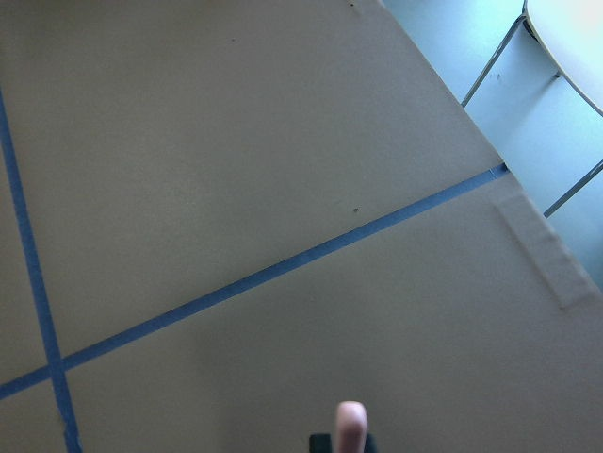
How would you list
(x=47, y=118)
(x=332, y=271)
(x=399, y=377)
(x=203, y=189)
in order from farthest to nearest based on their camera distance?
(x=47, y=118)
(x=203, y=189)
(x=332, y=271)
(x=399, y=377)

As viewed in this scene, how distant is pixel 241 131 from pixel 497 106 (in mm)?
1339

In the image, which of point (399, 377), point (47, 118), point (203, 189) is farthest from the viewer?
point (47, 118)

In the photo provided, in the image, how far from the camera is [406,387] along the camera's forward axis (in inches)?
12.26

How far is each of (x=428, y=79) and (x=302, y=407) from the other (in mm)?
316

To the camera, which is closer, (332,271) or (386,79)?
(332,271)

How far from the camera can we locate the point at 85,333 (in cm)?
32.8

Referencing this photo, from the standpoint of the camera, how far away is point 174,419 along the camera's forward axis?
0.304 m

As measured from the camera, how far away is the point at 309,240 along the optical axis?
1.170ft

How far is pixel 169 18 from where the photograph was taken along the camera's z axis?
1.494 ft

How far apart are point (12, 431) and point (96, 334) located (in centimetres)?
8.2

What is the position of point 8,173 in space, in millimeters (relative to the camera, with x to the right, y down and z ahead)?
(-260, -46, 384)

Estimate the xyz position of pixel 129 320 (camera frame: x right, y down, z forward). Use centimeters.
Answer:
(-13.2, 7.3, 33.2)

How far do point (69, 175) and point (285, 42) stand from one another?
0.242 m

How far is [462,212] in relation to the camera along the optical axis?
365 millimetres

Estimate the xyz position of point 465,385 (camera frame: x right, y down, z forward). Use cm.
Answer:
(11.7, 11.5, 31.1)

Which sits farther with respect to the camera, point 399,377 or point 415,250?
point 415,250

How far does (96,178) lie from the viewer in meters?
0.381

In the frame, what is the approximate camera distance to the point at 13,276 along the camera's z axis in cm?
34.6

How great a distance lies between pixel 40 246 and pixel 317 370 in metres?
0.244

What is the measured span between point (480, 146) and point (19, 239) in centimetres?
40.2

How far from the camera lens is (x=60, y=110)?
410 mm

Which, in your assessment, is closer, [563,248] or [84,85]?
[563,248]
